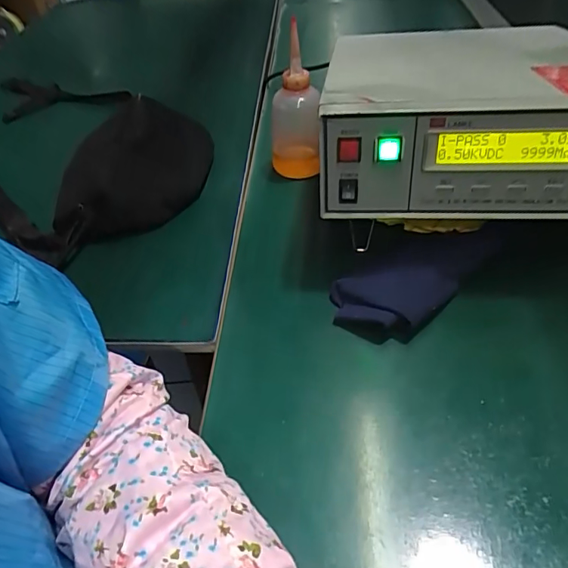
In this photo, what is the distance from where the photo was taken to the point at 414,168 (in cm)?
37.5

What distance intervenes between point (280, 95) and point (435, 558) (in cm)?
46.8

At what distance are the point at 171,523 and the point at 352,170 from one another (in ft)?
0.904

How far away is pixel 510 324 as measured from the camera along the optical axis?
1.316 feet

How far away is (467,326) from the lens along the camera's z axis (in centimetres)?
39.8

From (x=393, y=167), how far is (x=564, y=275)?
0.199 metres

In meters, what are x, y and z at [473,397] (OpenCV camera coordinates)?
(0.139, 0.083, 0.352)

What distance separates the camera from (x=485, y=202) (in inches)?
15.02

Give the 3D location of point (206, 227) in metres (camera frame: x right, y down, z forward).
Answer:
(-0.087, -0.063, 0.536)

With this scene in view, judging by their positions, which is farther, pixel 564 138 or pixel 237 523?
pixel 564 138

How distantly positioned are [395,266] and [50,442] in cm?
29.7

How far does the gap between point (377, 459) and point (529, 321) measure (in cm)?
18.8

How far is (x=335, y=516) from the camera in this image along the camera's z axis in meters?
0.300

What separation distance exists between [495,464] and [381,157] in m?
0.232

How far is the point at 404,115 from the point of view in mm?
353

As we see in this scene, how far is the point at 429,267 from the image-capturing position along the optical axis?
0.408m

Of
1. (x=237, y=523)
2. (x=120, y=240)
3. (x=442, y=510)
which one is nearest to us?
(x=237, y=523)

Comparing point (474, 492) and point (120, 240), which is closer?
point (474, 492)

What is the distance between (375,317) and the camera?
39.5cm

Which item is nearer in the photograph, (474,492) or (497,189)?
(474,492)

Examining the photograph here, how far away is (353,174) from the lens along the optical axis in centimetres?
38.3

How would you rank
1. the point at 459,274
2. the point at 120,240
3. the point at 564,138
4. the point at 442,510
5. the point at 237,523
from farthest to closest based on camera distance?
the point at 120,240 > the point at 459,274 > the point at 564,138 > the point at 442,510 > the point at 237,523

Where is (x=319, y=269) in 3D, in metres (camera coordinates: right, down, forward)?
(0.054, -0.022, 0.727)
